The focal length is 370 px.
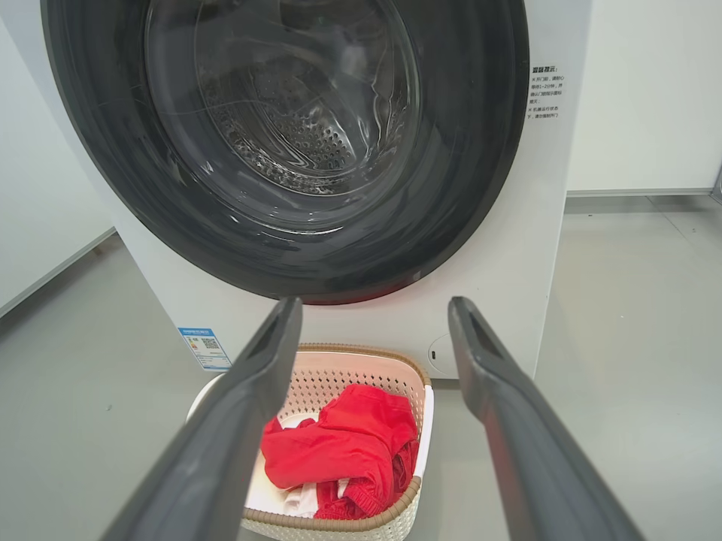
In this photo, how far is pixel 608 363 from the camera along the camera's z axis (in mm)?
606

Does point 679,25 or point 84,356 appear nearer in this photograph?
point 679,25

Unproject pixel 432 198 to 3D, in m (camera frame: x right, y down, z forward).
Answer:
(0.079, -0.079, 0.414)

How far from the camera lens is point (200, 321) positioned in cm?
62.5

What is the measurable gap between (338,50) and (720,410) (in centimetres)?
72.0

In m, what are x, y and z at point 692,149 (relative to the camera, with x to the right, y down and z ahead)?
(0.808, -0.298, 0.853)

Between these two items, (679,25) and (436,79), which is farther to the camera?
(679,25)

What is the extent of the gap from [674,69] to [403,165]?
80.9 cm

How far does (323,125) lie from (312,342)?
31.6 centimetres

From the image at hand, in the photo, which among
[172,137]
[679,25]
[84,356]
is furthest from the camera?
[84,356]

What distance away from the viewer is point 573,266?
853 mm

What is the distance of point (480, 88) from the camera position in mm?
344

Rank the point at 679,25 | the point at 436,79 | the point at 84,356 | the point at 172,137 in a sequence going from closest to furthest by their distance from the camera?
the point at 436,79 → the point at 172,137 → the point at 679,25 → the point at 84,356

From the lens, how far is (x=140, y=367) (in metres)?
0.851

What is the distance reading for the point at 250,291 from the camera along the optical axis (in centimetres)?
55.9

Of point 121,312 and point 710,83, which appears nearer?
point 710,83

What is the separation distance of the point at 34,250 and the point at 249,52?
3.537ft

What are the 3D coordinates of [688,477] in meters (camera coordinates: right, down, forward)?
(0.434, 0.273, 0.428)

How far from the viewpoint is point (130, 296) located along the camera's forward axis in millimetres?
1138

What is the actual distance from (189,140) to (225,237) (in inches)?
4.81

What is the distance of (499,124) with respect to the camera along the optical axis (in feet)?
1.166

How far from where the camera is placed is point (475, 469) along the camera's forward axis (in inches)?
19.61

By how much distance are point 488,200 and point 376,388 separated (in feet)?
0.970
